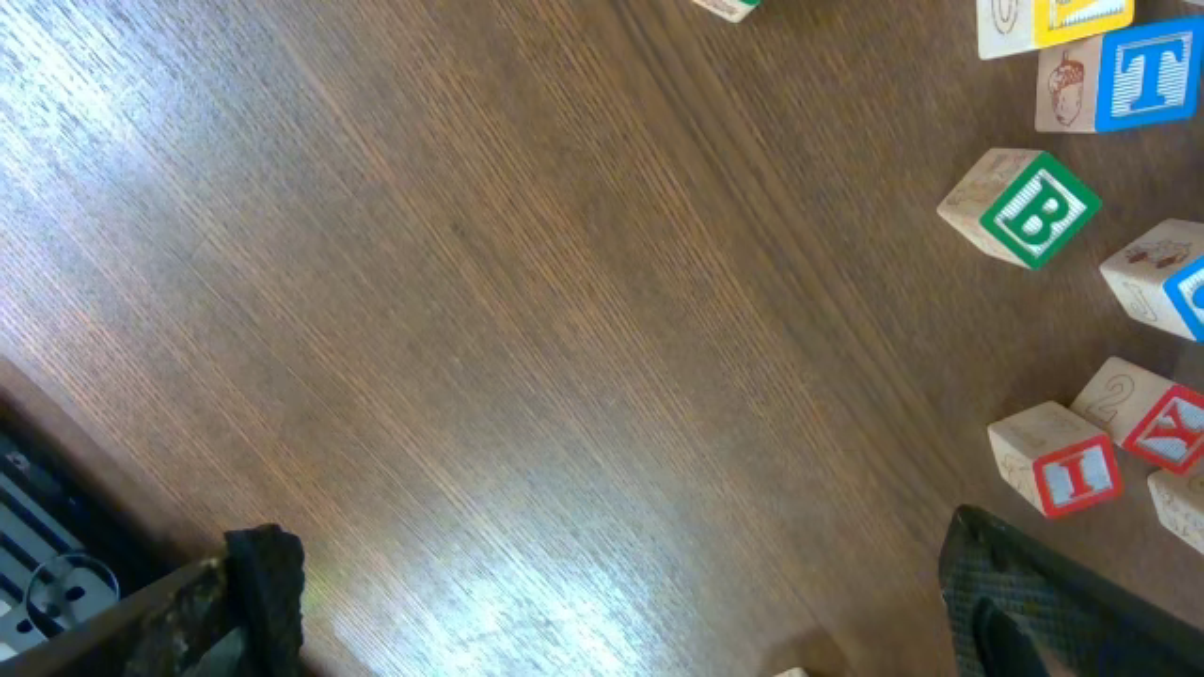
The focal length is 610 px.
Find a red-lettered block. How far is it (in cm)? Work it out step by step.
Location: (1135, 403)
Edge pixels: (1127, 450), (1162, 379)
Apparent size = sqrt((1162 - 1127)^2 + (450 - 379)^2) = 79 px
Physical size: about 3.0 cm
Distance = focal length * physical size / apparent size = 610 * 3.0 / 79 = 23.2 cm
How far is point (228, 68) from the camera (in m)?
0.232
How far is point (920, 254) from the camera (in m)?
0.247
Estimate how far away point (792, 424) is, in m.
0.272
